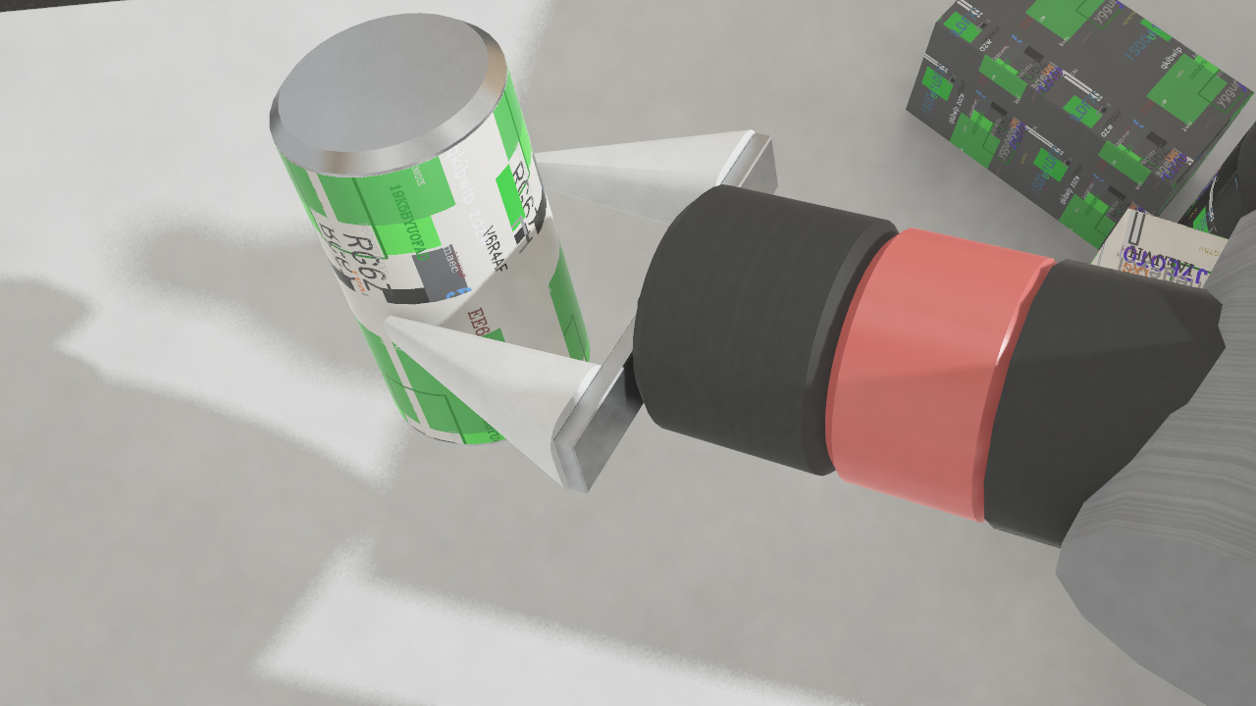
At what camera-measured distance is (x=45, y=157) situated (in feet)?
2.367

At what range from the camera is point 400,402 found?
1.519ft

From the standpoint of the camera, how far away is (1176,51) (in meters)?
0.661

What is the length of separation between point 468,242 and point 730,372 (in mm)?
85

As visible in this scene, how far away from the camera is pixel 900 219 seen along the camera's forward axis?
2.340ft

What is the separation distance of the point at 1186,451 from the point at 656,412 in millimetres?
135

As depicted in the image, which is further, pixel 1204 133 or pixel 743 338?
pixel 1204 133

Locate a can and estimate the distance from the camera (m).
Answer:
(427, 200), 0.388 m

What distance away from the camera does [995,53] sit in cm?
66.0

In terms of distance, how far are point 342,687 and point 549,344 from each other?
0.249 metres

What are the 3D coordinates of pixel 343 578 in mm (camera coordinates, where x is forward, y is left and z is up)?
(644, 123, -98)

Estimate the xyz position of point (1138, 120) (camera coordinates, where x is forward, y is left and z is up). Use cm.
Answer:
(64.8, -22.2, 10.1)

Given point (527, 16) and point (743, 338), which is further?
point (527, 16)

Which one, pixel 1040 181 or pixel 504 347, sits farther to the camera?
pixel 1040 181

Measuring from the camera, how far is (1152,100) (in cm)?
65.2

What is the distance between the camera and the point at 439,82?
39.2 centimetres

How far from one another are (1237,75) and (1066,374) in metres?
0.487

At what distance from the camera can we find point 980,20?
2.187 feet
